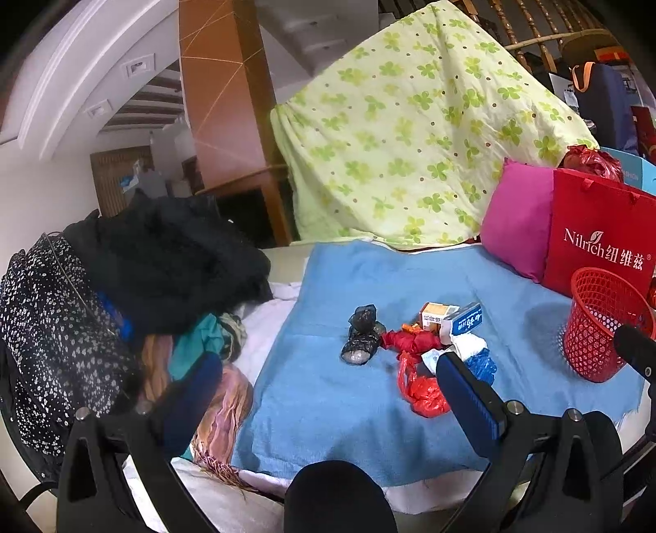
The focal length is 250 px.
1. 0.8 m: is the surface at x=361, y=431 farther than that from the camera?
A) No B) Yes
A
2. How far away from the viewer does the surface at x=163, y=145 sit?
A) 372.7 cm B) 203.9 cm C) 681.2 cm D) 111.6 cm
A
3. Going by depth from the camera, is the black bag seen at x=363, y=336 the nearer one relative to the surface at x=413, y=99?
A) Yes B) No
A
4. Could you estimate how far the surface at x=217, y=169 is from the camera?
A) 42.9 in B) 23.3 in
A
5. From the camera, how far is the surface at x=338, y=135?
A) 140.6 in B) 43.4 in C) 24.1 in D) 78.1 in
B
